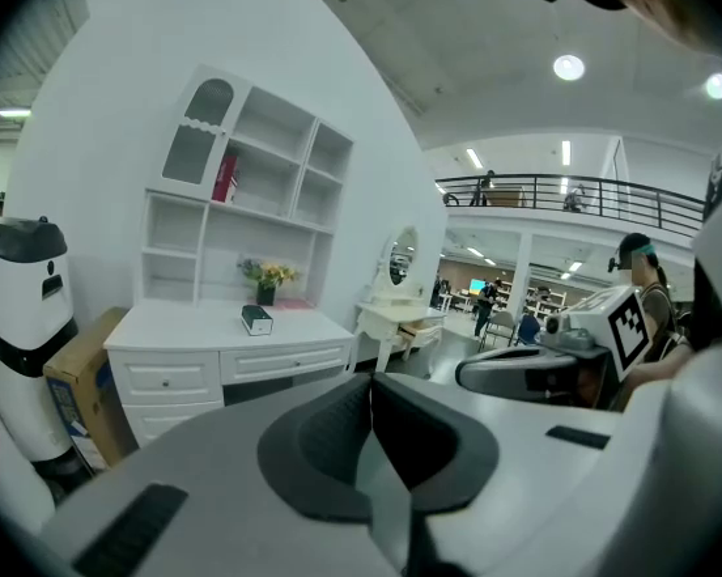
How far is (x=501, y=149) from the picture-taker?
12.246ft

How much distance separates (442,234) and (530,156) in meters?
3.996

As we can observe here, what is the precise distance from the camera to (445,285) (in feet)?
17.646

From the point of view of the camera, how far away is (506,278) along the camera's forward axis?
15.139 ft

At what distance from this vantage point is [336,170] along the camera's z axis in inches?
46.80

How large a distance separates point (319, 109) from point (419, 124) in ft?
15.354

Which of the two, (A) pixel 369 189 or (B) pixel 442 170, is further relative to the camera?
(B) pixel 442 170

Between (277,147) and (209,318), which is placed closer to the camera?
(209,318)

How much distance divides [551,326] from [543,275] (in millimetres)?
5011

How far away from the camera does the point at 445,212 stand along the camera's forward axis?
2.511 metres

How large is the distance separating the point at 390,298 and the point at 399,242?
59.2 cm

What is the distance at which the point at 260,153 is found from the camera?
84.0cm

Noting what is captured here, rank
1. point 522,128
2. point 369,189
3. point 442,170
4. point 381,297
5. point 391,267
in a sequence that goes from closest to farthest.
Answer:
point 369,189, point 381,297, point 391,267, point 522,128, point 442,170

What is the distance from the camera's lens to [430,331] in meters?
1.479

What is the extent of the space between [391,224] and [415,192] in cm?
52.8

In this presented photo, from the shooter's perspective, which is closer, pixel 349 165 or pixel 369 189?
pixel 349 165

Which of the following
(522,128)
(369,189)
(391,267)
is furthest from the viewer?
(522,128)

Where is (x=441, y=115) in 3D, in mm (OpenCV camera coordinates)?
(1962, -4307, 3703)

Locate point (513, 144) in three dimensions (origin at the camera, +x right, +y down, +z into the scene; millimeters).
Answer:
(3739, -3561, 3406)

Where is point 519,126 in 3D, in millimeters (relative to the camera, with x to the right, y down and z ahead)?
(3574, -3685, 2877)

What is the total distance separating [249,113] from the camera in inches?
33.04

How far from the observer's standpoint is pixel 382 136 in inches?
59.07

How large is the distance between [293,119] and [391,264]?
4.844ft
